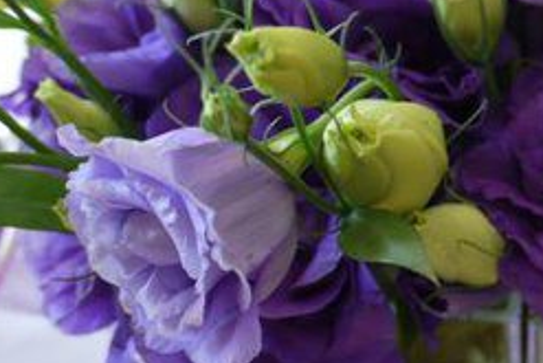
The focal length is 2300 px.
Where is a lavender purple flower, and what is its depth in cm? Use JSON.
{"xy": [183, 240], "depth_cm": 50.5}
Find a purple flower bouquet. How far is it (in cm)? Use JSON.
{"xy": [508, 192], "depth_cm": 54.0}
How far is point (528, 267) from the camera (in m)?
0.540
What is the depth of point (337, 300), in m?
0.548
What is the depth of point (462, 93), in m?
0.559
